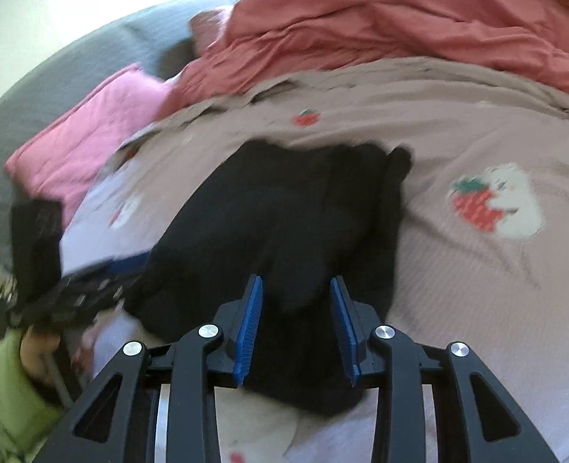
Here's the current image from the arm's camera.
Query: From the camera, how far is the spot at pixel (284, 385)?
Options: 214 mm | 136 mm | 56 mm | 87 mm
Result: 136 mm
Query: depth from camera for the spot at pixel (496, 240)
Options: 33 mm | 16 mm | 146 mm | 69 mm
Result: 146 mm
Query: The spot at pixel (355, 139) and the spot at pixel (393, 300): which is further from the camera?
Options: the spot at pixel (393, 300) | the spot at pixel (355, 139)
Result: the spot at pixel (355, 139)
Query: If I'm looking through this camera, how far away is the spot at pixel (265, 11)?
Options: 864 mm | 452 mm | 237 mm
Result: 452 mm
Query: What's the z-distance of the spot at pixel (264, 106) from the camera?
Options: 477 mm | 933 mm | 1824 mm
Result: 477 mm
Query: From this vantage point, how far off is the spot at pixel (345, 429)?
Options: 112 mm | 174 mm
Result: 112 mm
